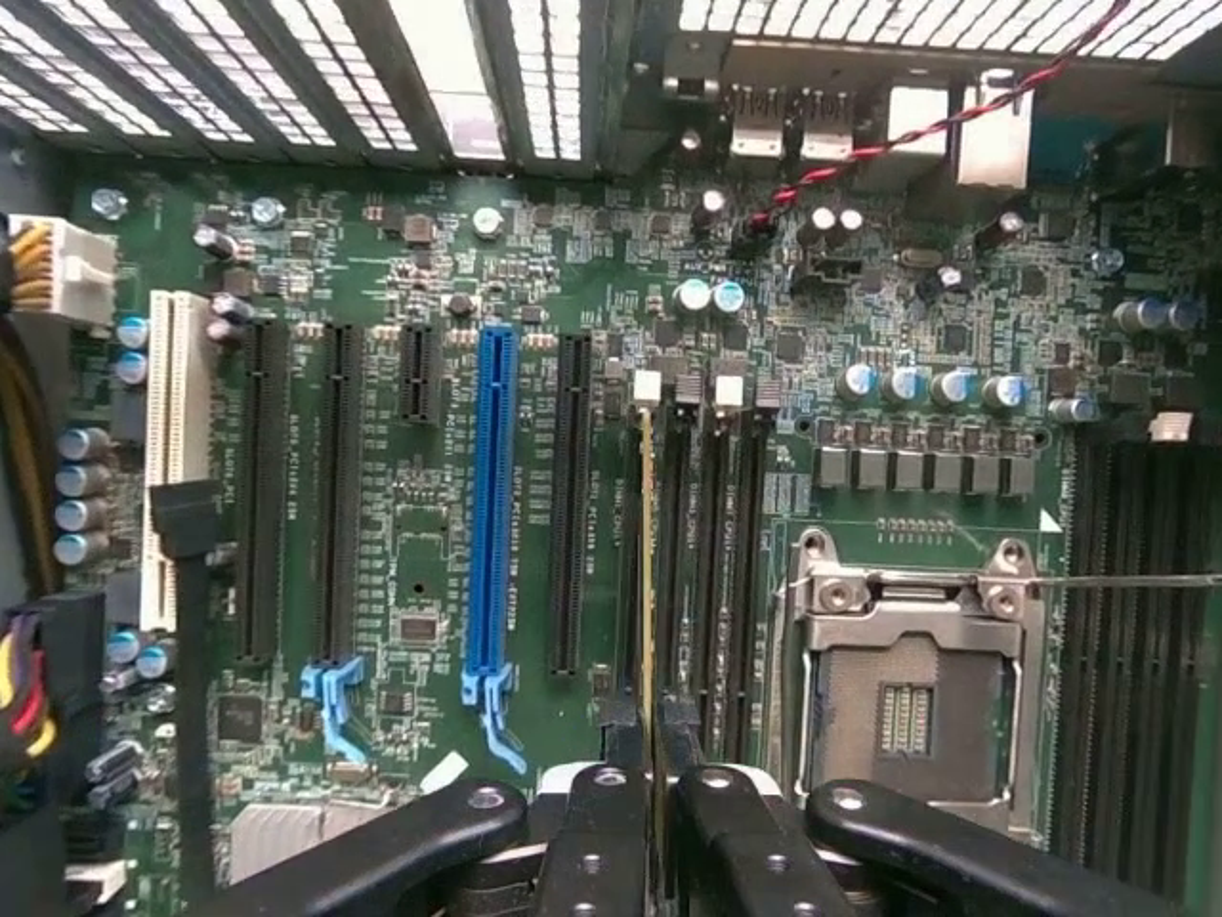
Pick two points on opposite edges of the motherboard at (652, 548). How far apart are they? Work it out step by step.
Real size ≈ 26.9 cm
Edges: (76, 537), (1071, 557)
Size in pixels = sqrt((1071 - 76)^2 + (557 - 537)^2) = 995 px
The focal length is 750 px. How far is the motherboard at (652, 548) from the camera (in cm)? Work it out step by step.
Distance = focal length * real size / size in pixels = 750 * 26.9 / 995 = 20.3 cm
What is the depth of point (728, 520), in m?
0.204
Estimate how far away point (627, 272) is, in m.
0.203
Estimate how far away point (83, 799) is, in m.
0.200
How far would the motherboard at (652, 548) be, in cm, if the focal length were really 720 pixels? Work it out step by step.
Distance = focal length * real size / size in pixels = 720 * 26.9 / 995 = 19.5 cm
